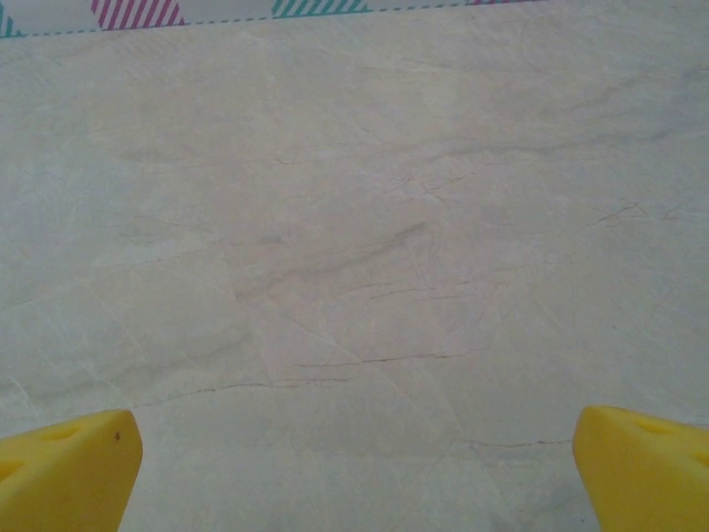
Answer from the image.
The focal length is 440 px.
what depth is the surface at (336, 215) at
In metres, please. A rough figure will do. Approximately 0.22 metres.
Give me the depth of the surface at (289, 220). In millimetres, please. Approximately 223 millimetres.
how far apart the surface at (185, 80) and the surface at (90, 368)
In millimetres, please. Approximately 233 millimetres.
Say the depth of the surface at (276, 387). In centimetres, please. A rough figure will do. Approximately 17 centimetres.
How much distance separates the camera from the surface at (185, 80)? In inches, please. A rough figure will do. Approximately 13 inches.
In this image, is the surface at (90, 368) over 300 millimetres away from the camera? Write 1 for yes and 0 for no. 0
